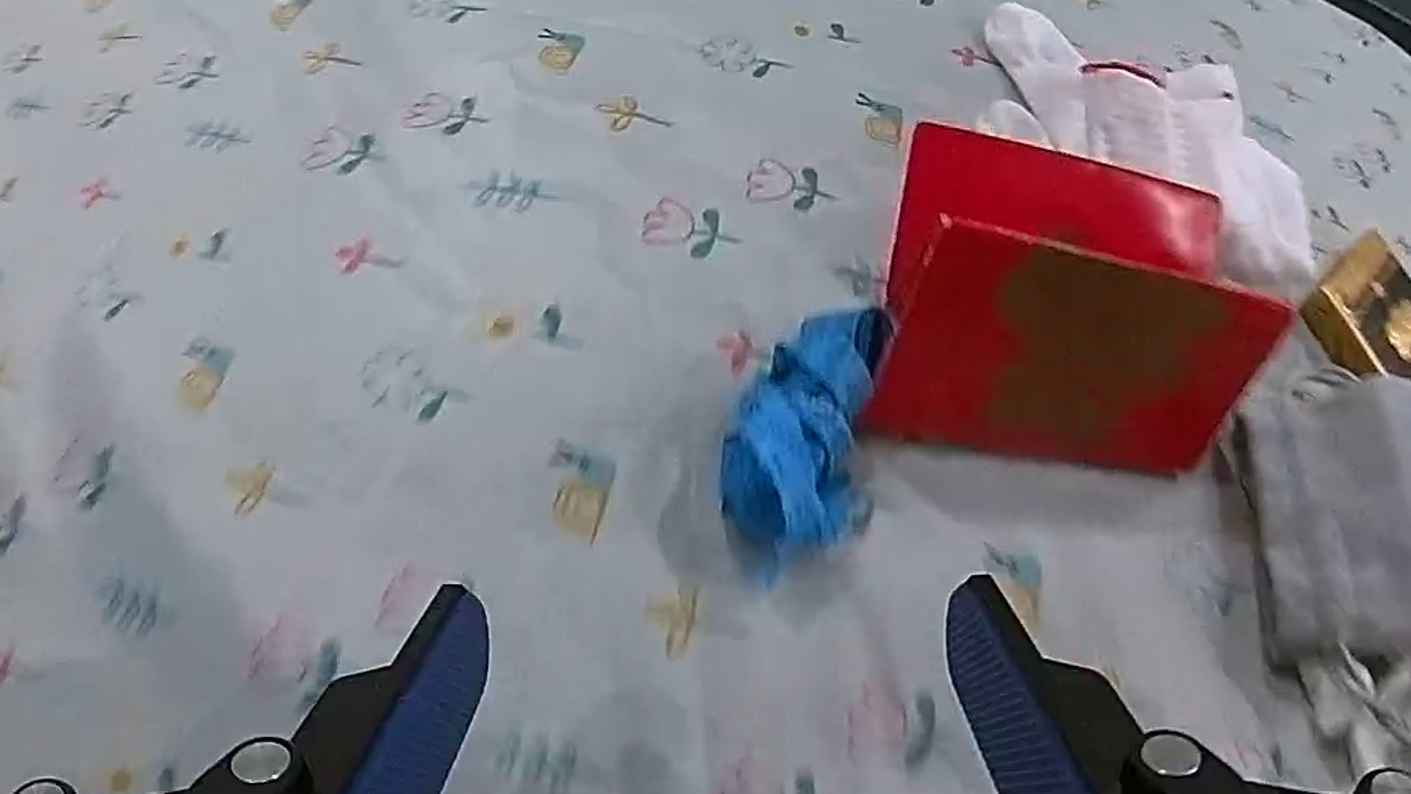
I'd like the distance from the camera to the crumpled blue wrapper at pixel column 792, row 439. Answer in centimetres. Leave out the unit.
16.2
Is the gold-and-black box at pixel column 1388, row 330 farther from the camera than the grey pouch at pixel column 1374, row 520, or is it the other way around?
gold-and-black box
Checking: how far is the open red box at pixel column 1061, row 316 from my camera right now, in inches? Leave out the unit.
6.3
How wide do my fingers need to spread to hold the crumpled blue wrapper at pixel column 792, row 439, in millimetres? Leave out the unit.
26
